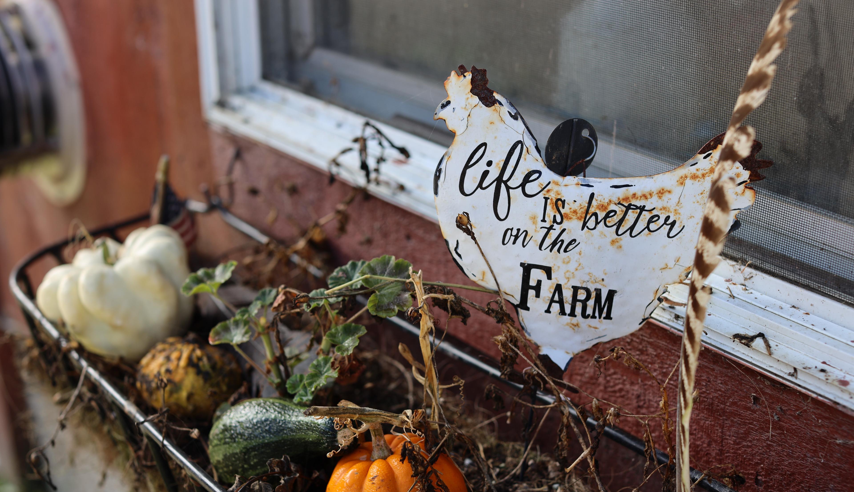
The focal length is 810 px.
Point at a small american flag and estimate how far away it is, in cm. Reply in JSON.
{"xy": [171, 207], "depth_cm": 72.7}
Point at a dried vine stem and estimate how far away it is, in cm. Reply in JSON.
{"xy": [426, 345], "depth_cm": 41.3}
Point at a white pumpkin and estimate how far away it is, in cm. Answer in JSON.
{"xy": [121, 292], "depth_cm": 60.9}
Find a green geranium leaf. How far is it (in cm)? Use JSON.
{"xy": [385, 289], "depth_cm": 45.2}
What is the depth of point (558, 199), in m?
0.419
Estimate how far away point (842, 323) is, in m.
0.426
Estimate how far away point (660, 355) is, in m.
0.496
